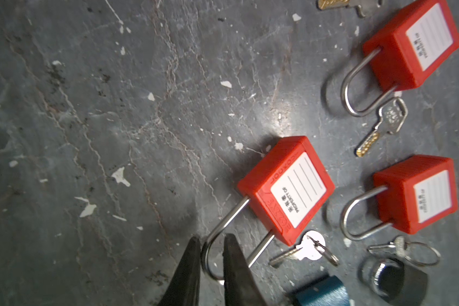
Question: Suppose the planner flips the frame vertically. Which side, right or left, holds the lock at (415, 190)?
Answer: right

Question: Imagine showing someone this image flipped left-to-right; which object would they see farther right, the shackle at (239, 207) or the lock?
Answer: the shackle

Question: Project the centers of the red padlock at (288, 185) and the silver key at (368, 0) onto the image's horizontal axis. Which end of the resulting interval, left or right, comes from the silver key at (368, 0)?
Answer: right

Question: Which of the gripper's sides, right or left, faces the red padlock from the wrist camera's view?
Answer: right

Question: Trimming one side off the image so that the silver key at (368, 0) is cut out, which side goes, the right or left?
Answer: right

